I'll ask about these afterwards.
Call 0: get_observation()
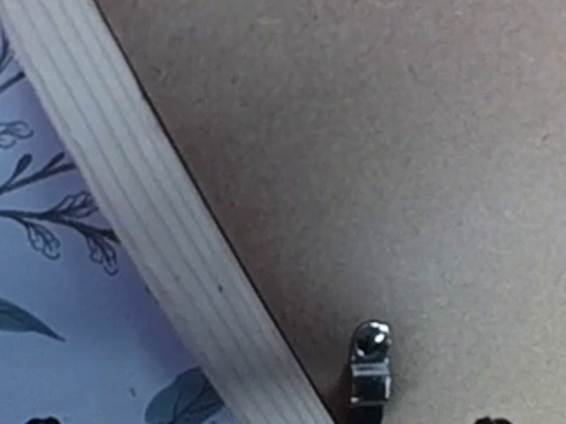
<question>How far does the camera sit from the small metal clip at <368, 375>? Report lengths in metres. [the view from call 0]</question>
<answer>0.11 m</answer>
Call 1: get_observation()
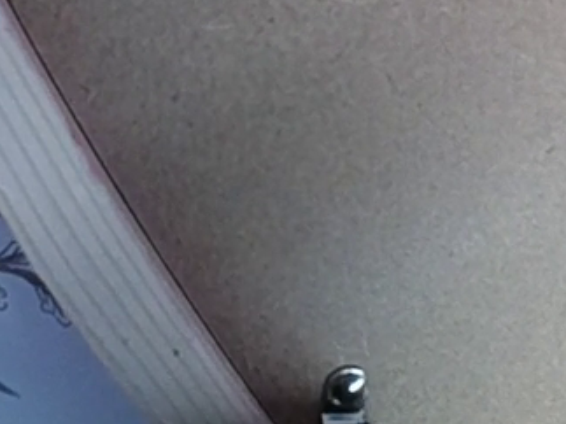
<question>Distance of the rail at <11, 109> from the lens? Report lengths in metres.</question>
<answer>0.07 m</answer>
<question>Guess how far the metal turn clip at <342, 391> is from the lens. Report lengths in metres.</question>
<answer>0.10 m</answer>
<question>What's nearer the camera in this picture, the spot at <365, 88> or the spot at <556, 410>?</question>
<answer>The spot at <365, 88></answer>
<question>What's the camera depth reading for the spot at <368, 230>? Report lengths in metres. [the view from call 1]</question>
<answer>0.09 m</answer>
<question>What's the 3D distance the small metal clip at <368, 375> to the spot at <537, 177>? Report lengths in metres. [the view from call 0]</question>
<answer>0.05 m</answer>
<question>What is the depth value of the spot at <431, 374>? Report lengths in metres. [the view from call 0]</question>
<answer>0.12 m</answer>
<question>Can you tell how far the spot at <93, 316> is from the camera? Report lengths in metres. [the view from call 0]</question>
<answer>0.11 m</answer>
